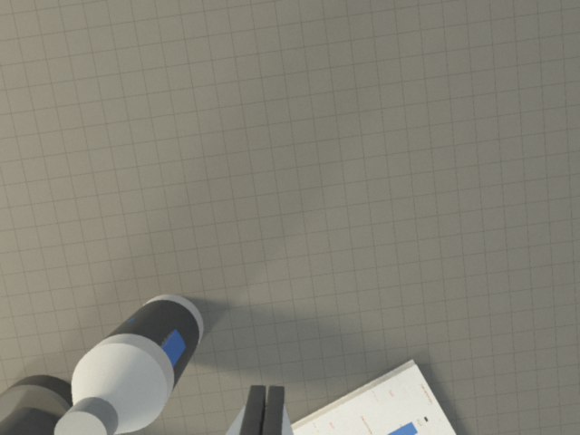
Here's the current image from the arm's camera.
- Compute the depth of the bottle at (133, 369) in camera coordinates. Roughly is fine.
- I'd estimate 9 inches.
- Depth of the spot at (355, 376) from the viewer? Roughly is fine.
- Maybe 13 inches.
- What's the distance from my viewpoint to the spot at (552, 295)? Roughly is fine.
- The camera is 13 inches from the spot at (552, 295).
